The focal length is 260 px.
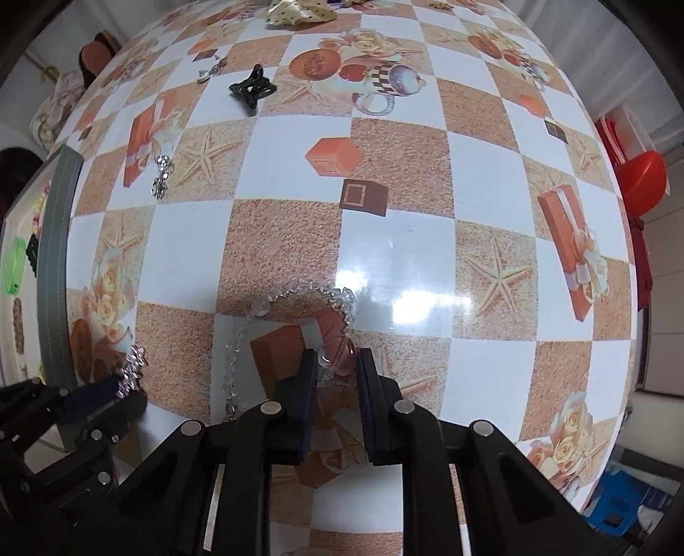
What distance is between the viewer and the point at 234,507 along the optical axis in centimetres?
3.7

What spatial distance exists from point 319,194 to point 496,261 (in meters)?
0.11

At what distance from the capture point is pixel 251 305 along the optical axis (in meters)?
0.13

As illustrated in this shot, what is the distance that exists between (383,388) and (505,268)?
0.345 feet

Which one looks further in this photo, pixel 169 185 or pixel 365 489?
pixel 169 185

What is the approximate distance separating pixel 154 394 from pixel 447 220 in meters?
0.20

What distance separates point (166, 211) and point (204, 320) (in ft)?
0.26

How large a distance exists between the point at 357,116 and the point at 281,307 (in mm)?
129

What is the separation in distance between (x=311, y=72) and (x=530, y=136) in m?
0.18

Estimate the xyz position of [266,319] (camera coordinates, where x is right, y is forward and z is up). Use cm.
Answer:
(-3.5, 13.2, -1.4)

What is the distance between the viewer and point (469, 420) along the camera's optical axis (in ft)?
0.40

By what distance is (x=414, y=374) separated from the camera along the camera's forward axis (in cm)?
12.6

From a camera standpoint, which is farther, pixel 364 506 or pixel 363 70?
pixel 363 70

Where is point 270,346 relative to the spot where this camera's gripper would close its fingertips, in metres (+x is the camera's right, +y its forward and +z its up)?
(-0.034, 0.001, 0.009)

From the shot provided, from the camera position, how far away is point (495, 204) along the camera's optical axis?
0.14 meters

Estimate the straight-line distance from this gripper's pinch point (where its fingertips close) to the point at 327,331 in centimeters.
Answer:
1.8

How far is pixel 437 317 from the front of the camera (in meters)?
0.13

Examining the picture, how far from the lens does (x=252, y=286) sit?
5.27 inches

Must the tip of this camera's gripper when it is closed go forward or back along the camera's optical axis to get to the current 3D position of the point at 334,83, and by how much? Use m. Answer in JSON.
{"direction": "forward", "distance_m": 0.019}

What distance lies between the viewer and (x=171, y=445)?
0.05 m

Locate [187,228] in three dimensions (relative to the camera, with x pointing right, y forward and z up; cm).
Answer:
(-9.0, 13.9, 3.9)

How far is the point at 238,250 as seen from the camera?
0.448 feet

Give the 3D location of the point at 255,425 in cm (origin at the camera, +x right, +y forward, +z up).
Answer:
(-2.2, 6.3, -3.6)

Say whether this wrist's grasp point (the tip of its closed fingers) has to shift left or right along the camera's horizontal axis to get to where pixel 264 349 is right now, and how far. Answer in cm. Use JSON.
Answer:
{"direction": "left", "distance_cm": 3.7}
